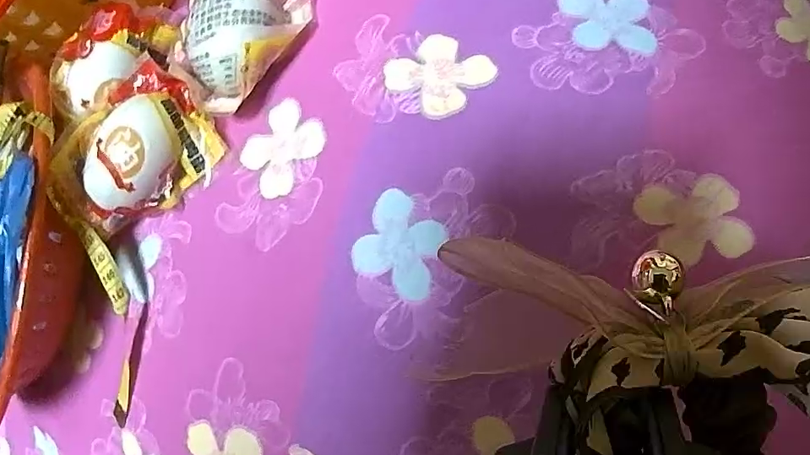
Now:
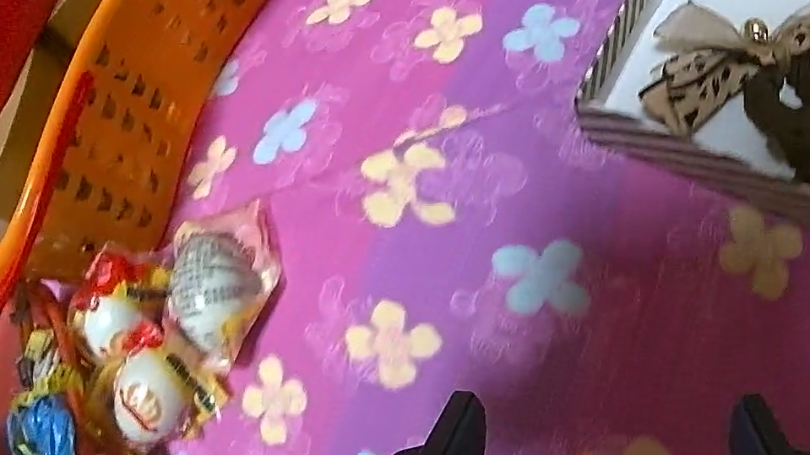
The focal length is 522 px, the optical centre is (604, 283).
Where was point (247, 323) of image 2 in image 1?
[269, 55]
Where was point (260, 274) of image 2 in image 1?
[291, 13]
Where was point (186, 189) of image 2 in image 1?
out of view
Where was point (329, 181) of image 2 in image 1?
out of view
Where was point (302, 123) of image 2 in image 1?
out of view
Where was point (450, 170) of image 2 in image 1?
out of view
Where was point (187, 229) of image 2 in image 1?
out of view
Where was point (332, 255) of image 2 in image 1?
out of view
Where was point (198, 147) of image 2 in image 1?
out of view
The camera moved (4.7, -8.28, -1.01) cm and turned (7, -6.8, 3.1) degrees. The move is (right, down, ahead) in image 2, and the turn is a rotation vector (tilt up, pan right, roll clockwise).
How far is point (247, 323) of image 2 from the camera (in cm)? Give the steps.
In image 1: (269, 55)
Lens distortion: too large to triangulate
Depth ≈ 20.0 cm
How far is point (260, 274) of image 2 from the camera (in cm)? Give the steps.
In image 1: (291, 13)
Lens distortion: too large to triangulate
Depth ≈ 21.2 cm
